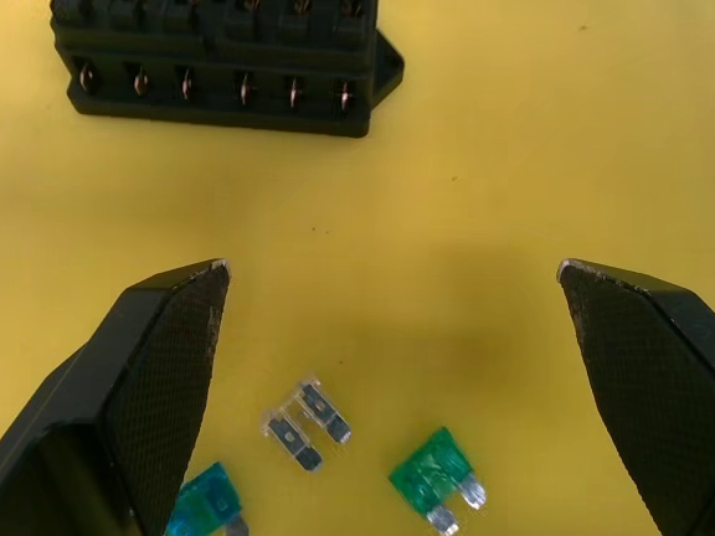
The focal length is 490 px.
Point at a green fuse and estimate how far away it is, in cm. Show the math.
Position in the image: (438, 470)
Opposite edges: (416, 509), (468, 461)
Span in pixels = √((468 − 416)² + (509 − 461)²) = 71 px
Real span ≈ 1.5 cm
Distance from the camera = focal length × real span ÷ span in pixels = 490 × 1.5 ÷ 71 = 10.4 cm
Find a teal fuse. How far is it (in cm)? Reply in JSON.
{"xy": [206, 505], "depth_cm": 10.2}
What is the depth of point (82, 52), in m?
0.13
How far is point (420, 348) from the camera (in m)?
0.12
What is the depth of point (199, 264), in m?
0.10
